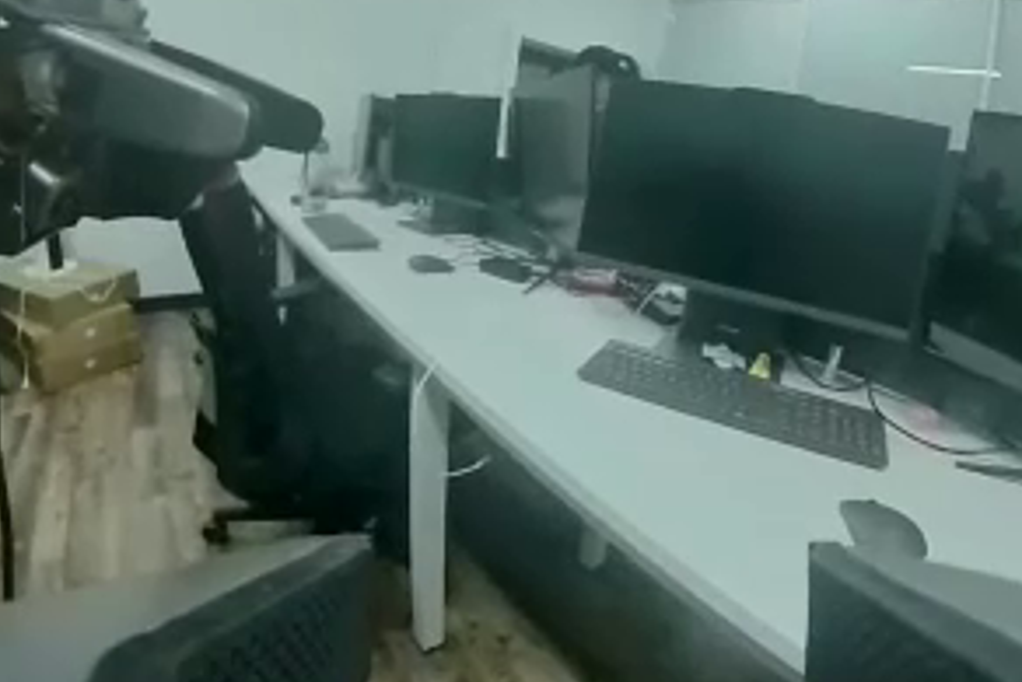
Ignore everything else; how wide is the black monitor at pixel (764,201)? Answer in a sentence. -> The black monitor at pixel (764,201) measures 328 millimeters across.
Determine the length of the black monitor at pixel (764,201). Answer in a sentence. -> The object referred to as the black monitor at pixel (764,201) is roughly 540 millimeters long.
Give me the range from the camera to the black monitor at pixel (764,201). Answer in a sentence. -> Measured from the camera, the black monitor at pixel (764,201) is 779 millimeters away.
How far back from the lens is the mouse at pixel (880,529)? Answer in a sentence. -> The mouse at pixel (880,529) appears at a camera distance of 452 millimeters.
